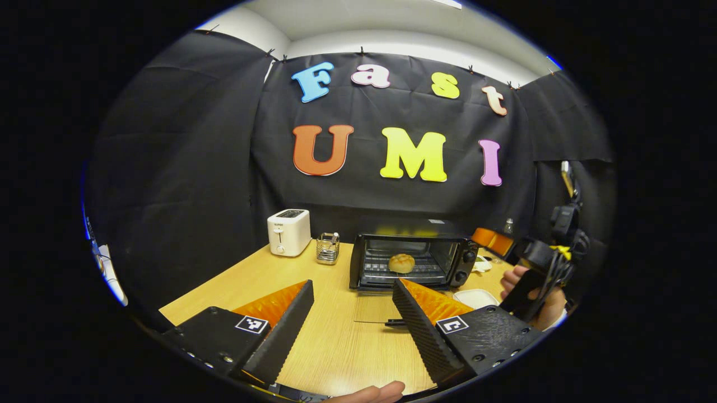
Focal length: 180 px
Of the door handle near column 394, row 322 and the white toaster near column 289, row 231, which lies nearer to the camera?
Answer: the door handle
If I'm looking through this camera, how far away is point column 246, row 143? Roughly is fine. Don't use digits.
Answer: seventy centimetres
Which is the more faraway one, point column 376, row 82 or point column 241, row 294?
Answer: point column 376, row 82
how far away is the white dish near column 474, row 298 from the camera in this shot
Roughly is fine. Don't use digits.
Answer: thirty-four centimetres
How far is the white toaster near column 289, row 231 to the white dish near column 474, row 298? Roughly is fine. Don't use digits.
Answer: sixty-one centimetres
